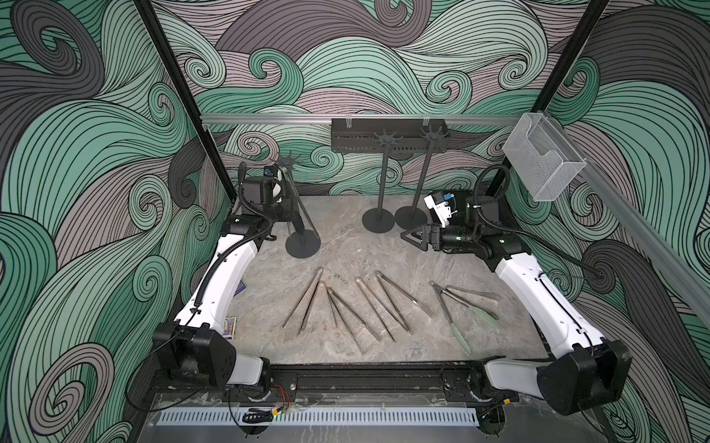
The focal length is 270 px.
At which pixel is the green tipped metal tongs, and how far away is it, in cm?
(485, 318), 86.4 cm
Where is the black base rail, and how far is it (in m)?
(442, 383), 0.751 m
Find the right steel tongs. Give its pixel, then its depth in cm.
(360, 289), 94.2 cm
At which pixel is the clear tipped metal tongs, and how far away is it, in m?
(468, 291), 0.939 m
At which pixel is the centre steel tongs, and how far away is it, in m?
(342, 311), 0.896 m
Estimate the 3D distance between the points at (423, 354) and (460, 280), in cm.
30.4
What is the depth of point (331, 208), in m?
1.197
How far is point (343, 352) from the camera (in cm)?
81.5
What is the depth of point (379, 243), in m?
1.076
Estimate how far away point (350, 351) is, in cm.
81.7
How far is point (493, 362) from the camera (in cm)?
64.4
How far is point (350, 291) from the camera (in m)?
0.944
